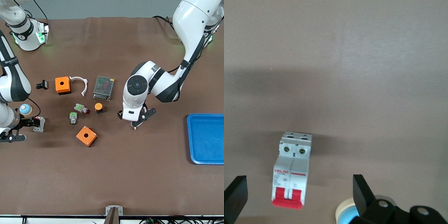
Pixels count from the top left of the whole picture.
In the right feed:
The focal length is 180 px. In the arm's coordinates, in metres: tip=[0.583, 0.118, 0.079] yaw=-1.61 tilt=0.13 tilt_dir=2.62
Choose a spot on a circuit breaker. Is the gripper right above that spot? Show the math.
Circuit breaker: at (292, 169)
Where the gripper would land: (304, 155)
Offset right in the image ≈ -0.011 m
Offset up in the image ≈ -0.006 m
Image right, in the arm's axes = (cos(yaw), sin(yaw)) = (cos(-1.61), sin(-1.61)) = (-0.039, -0.999)
Image up, in the arm's axes = (-sin(yaw), cos(yaw)) = (0.999, -0.039)
Move = offset right · image right + offset up · image up = -0.011 · (-0.039, -0.999) + (-0.006) · (0.999, -0.039) = (-0.006, 0.011) m
Target = tip + move = (0.583, 0.118) + (-0.006, 0.011) = (0.577, 0.129) m
Length of the move = √((-0.006)² + 0.011²) = 0.013 m
Lined up (within 0.02 m)? 0.013 < 0.02, so yes
